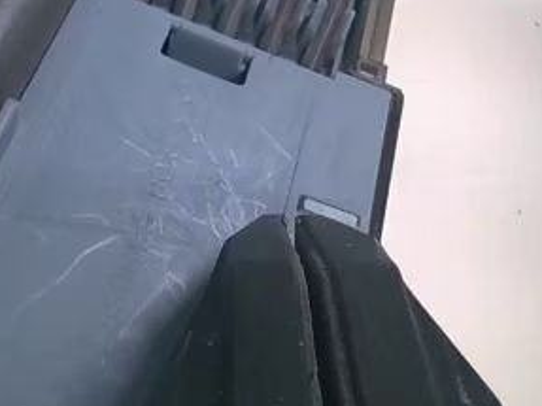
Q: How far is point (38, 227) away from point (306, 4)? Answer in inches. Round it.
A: Around 3 in.
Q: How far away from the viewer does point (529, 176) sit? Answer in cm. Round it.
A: The camera is 15 cm from point (529, 176).
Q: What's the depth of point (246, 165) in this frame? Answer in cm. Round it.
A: About 11 cm.
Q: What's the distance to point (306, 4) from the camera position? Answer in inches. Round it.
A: Somewhere near 5 in.
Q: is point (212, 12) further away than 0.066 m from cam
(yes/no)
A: yes
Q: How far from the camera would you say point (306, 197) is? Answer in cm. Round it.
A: It's 11 cm away.
